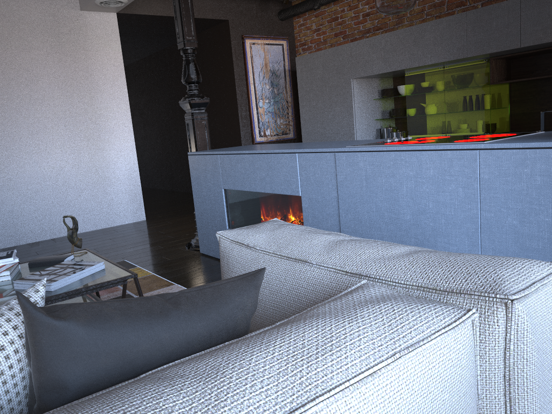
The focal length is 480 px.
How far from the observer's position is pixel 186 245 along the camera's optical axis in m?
4.28

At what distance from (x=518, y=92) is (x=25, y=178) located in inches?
199

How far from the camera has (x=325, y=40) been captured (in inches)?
257

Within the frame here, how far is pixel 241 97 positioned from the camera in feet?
21.4

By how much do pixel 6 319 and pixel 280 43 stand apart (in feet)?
21.6

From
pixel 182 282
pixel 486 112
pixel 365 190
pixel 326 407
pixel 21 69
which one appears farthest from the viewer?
pixel 21 69

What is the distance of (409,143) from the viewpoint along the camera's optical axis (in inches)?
89.0

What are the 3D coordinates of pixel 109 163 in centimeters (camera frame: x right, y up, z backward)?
(-193, 54, -554)

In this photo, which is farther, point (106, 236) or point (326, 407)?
point (106, 236)

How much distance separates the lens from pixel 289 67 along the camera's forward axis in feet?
22.7

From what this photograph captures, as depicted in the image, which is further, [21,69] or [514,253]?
[21,69]

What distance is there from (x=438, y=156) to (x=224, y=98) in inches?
203

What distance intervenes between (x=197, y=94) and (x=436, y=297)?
342 cm

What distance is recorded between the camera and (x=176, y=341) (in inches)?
31.2

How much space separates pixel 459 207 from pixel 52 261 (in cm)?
192

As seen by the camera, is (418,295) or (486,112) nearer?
(418,295)

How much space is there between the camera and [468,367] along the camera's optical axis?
0.79 metres

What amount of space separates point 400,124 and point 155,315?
5.41m

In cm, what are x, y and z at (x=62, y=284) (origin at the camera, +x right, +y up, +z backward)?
(-89, -31, -200)

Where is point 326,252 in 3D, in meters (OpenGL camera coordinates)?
(0.13, -0.11, -1.26)

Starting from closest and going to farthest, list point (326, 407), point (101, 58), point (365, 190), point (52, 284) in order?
point (326, 407), point (52, 284), point (365, 190), point (101, 58)

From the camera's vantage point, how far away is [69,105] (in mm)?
5233

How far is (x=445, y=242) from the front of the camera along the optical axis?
6.70 feet
